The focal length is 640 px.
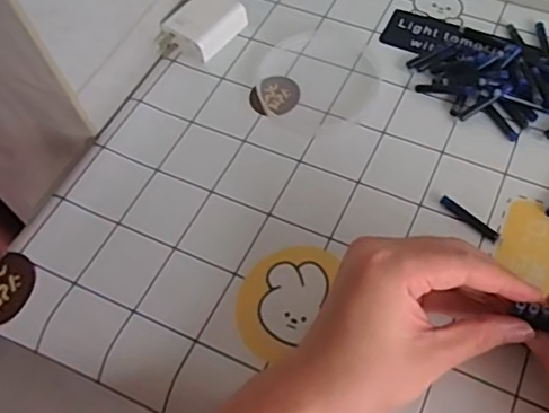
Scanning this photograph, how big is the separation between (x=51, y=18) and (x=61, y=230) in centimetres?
14.8

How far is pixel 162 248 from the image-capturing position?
1.529 feet

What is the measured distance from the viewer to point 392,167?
472mm

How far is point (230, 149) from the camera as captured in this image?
501 millimetres

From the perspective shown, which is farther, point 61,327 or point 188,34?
point 188,34

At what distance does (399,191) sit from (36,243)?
260mm

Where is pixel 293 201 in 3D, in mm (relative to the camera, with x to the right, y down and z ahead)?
(15, -5, 471)

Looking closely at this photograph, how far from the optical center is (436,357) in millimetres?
353

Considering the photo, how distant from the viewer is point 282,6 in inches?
22.59

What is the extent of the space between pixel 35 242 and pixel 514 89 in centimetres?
36.9

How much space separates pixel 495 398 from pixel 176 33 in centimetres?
37.0

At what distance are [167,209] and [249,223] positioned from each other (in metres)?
0.063

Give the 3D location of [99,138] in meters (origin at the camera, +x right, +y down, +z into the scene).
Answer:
(-0.135, -0.055, 0.518)

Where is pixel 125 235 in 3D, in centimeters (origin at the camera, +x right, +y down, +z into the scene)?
(-10.4, 1.8, 47.8)

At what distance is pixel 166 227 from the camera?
1.555 feet

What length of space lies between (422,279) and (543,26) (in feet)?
0.988

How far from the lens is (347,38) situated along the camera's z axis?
1.780ft

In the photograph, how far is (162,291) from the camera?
452mm

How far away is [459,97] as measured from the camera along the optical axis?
490 millimetres

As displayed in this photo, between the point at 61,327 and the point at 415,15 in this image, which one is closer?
the point at 61,327
